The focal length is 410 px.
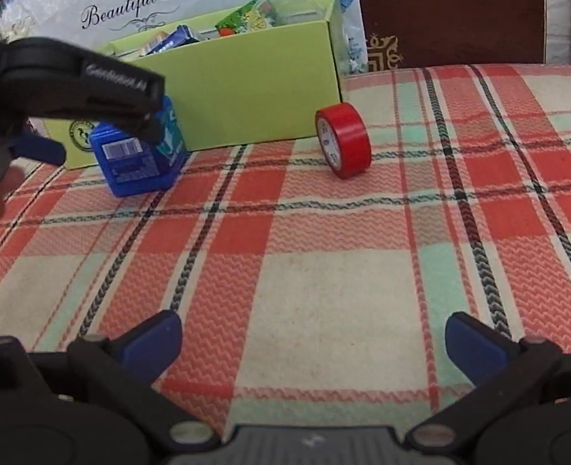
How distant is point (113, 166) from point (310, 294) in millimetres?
183

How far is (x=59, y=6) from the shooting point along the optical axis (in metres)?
0.408

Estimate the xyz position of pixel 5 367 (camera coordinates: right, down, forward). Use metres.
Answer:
(-0.062, 0.030, 0.073)

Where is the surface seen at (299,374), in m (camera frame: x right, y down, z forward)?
(0.005, 0.058, 0.163)

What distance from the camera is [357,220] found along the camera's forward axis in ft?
0.764

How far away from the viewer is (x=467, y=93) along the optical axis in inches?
12.43

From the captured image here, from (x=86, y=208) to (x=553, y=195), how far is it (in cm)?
33.6

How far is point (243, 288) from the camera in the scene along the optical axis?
20.8 cm

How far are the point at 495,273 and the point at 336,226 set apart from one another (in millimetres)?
92

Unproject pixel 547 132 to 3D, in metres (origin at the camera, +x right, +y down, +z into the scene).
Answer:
(0.196, -0.074, 0.259)

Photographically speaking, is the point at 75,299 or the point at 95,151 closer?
the point at 75,299

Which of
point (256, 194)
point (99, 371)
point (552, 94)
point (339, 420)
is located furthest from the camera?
point (552, 94)

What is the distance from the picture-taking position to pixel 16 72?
0.134 meters

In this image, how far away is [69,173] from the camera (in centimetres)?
36.5

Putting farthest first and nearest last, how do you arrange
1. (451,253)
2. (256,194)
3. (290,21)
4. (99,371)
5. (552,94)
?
(290,21), (552,94), (256,194), (451,253), (99,371)

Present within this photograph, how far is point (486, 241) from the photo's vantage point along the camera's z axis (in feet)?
0.647

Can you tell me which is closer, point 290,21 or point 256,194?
point 256,194

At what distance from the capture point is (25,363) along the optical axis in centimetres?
7.2

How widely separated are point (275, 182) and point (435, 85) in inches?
7.36

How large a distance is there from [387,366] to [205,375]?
3.05 inches

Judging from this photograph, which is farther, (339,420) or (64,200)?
(64,200)

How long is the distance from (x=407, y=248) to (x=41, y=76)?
19.1 centimetres

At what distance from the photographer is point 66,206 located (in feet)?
1.041
